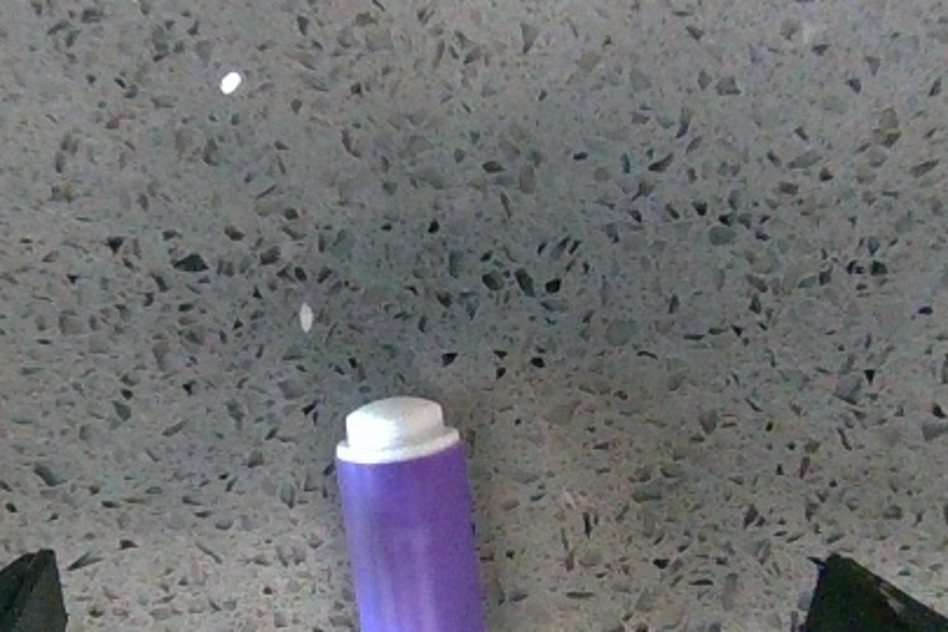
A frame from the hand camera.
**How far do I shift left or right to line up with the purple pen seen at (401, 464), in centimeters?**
Left: 0.2 centimetres.

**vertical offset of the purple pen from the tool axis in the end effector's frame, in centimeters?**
Up: 0.8 centimetres.

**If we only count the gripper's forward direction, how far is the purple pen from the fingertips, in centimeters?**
About 1.3 centimetres.

